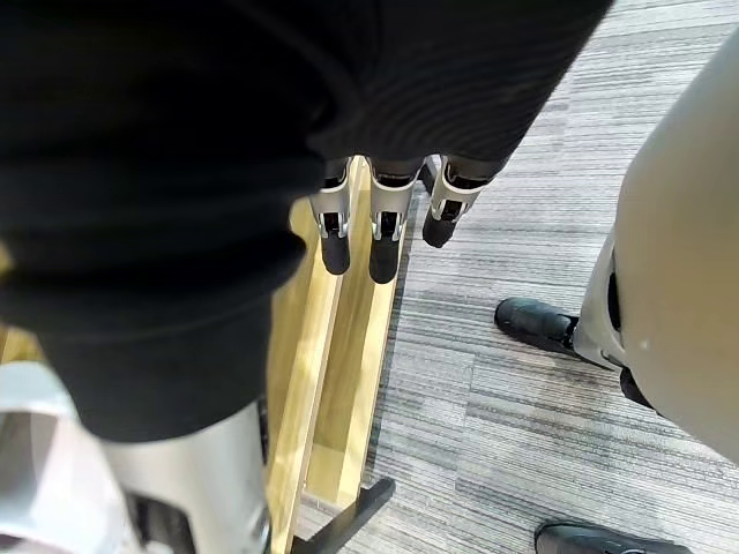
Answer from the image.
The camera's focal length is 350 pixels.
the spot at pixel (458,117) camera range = 61 mm
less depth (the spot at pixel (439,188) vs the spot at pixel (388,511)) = the spot at pixel (439,188)
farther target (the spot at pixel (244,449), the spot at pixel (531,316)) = the spot at pixel (531,316)
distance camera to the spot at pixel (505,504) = 499 mm
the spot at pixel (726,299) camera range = 93 mm
